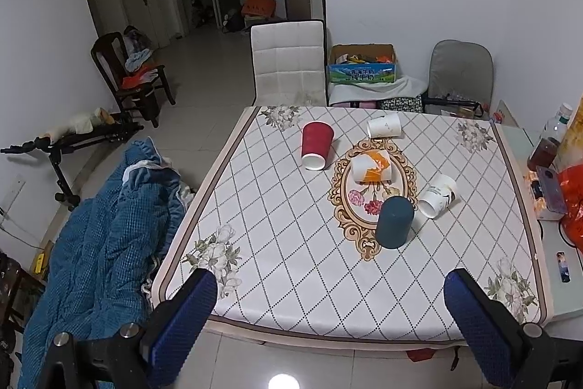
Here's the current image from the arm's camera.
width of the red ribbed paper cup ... 7.6 cm
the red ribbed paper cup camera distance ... 72.9 cm
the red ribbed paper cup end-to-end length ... 13.2 cm
